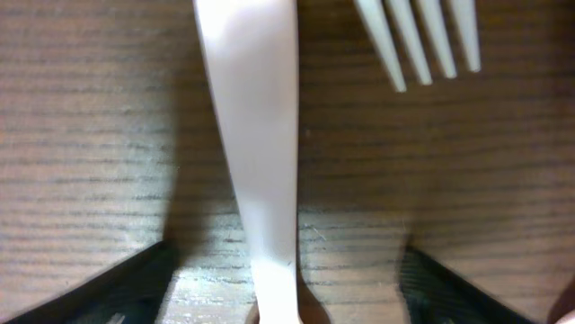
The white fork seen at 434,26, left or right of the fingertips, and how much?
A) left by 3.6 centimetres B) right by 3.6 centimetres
B
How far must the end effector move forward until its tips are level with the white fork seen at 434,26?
0.6 centimetres.
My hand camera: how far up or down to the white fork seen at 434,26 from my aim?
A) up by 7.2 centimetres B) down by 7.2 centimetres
A
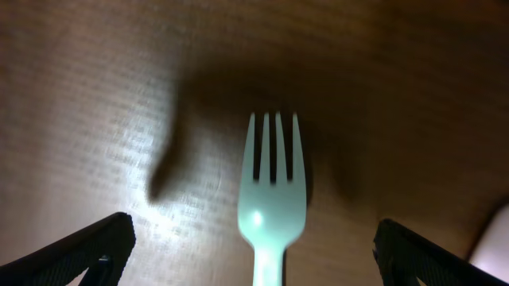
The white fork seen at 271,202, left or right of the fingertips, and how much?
Right by 0.7 centimetres.
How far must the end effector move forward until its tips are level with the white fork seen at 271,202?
0.7 centimetres.
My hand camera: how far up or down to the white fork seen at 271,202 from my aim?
Up by 1.0 centimetres.
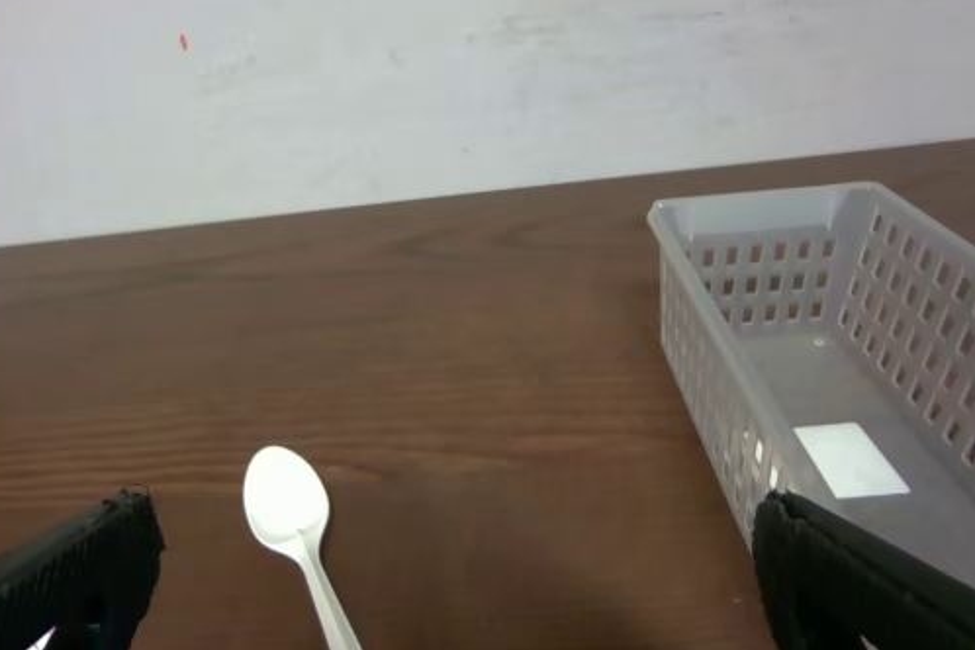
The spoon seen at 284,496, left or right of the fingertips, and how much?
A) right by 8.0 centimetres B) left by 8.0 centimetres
B
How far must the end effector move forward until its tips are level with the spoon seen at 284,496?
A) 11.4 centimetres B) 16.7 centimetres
B
